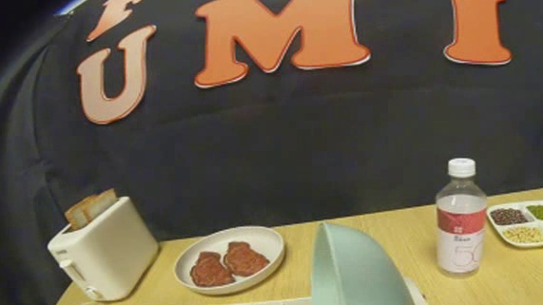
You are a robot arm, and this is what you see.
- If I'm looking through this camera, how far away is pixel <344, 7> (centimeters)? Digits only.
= 51.2
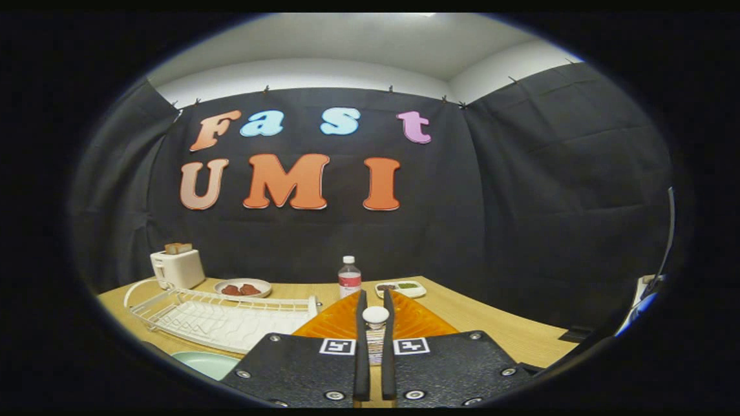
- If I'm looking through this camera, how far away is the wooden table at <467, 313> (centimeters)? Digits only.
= 46.2
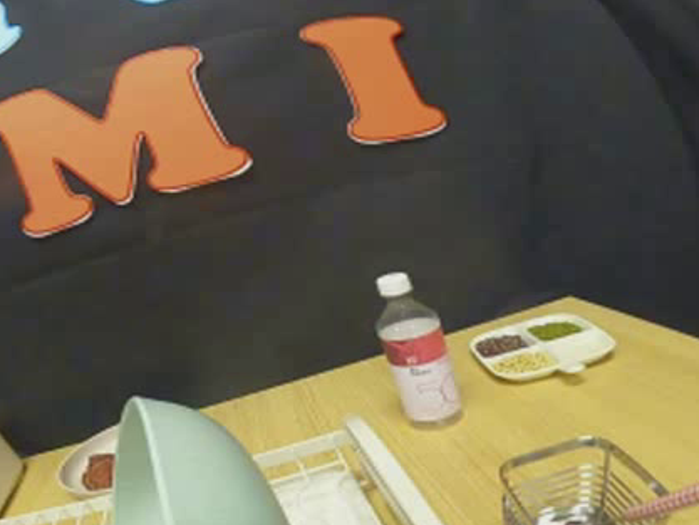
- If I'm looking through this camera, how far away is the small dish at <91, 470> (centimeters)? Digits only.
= 55.4
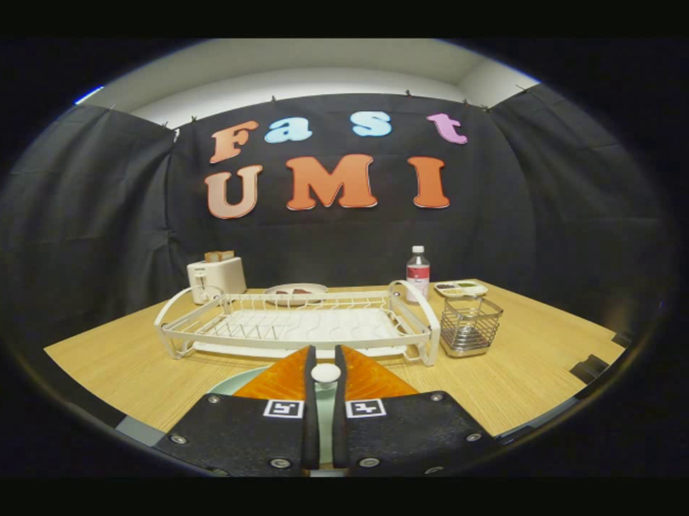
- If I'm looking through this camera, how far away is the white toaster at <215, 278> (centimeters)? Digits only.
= 60.2
